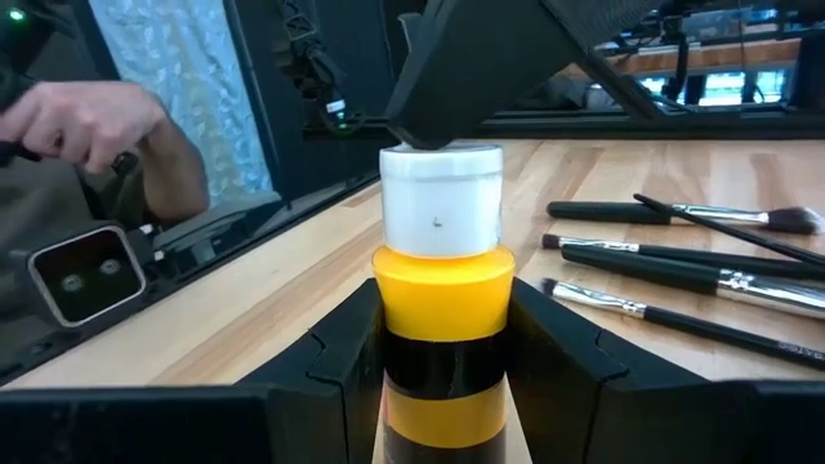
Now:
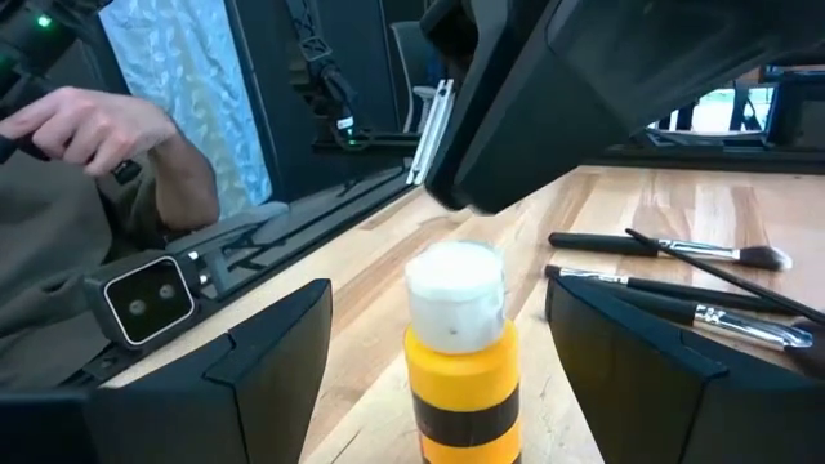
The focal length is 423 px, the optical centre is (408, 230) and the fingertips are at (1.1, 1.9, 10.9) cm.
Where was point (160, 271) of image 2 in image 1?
[103, 243]
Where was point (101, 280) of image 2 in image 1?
[27, 250]
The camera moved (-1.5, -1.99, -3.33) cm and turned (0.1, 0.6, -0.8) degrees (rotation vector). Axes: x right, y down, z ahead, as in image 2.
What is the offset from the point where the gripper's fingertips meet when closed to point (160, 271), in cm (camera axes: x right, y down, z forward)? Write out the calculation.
Same point in image 1: (103, 243)
Lens distortion: small
Without the rotation = (103, 243) rotated by (-0.1, -0.6, 0.8) degrees = (96, 240)
Disparity in x = 96 - 160 = -64 px
Pixels from centre = 96 - 408 = -312 px
Depth = (focal length · move right - pixels from centre · move ahead) / disparity = (423 · (-1.5) - (-312) · (-3.33)) / (-64) = (-634.5 - 1038.96) / (-64) = -1673.46 / (-64) = 26.1 cm
Right of the camera ≈ -15.5 cm
Down from the camera ≈ 2.5 cm
Offset = (right, down, depth) - fingertips = (-15.5, 2.5, 26.1) - (1.1, 1.9, 10.9) = (-16.6, 0.6, 15.2) cm
Between the fingers? no
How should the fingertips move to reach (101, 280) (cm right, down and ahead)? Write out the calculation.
Same point in image 1: (27, 250)
Lens distortion: small
Without the rotation = (27, 250) rotated by (-0.1, -0.6, 0.8) degrees = (19, 246)
Disparity in x = 19 - 101 = -82 px
Pixels from centre = 19 - 408 = -389 px
Depth = (focal length · move right - pixels from centre · move ahead) / disparity = (423 · (-1.5) - (-389) · (-3.33)) / (-82) = (-634.5 - 1295.37) / (-82) = -1929.87 / (-82) = 23.5 cm
Right of the camera ≈ -17.3 cm
Down from the camera ≈ 2.8 cm
Offset = (right, down, depth) - fingertips = (-17.3, 2.8, 23.5) - (1.1, 1.9, 10.9) = (-18.4, 0.9, 12.6) cm
Between the fingers? no
